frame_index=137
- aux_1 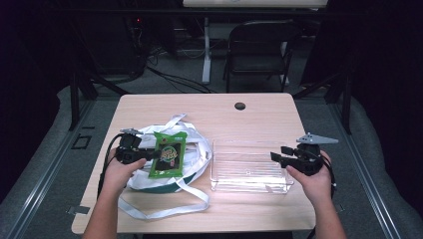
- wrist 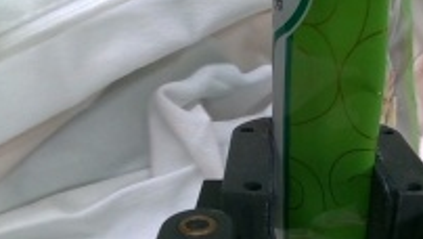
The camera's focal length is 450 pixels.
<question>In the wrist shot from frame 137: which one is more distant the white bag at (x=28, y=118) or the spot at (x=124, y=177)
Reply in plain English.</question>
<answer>Between the white bag at (x=28, y=118) and the spot at (x=124, y=177), the greater distance from the camera belongs to the spot at (x=124, y=177).</answer>
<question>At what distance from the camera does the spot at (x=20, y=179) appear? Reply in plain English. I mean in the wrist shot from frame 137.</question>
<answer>The spot at (x=20, y=179) appears at a camera distance of 18.4cm.</answer>
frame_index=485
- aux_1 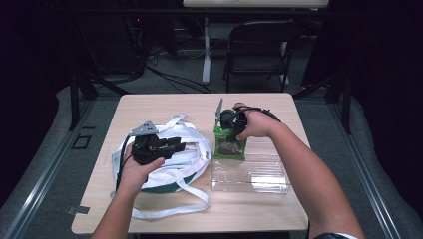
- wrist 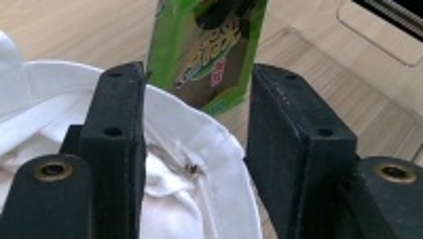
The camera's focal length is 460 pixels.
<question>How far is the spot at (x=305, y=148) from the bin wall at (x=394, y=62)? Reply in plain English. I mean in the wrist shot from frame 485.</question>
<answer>The real-world distance between the spot at (x=305, y=148) and the bin wall at (x=394, y=62) is approximately 44.2cm.</answer>
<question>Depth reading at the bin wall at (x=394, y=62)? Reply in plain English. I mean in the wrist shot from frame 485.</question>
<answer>The depth at the bin wall at (x=394, y=62) is 48.5cm.</answer>
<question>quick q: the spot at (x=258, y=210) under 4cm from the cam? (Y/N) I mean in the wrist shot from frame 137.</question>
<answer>N</answer>
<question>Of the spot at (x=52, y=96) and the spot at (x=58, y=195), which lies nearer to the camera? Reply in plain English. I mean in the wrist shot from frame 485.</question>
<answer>Measured from the camera, the closer of the spot at (x=52, y=96) and the spot at (x=58, y=195) is the spot at (x=58, y=195).</answer>
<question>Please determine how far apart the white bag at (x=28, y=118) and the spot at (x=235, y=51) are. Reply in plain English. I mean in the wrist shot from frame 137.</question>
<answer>The white bag at (x=28, y=118) and the spot at (x=235, y=51) sit about 9.0cm from each other.</answer>
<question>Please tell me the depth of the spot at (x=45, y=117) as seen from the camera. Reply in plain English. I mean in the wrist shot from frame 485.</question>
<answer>From the lens, the spot at (x=45, y=117) is about 22.9cm away.</answer>
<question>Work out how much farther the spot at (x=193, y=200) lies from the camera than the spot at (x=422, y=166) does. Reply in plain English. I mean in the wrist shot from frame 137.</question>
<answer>Seen from the camera, the spot at (x=193, y=200) lies further off than the spot at (x=422, y=166) by about 10.2cm.</answer>
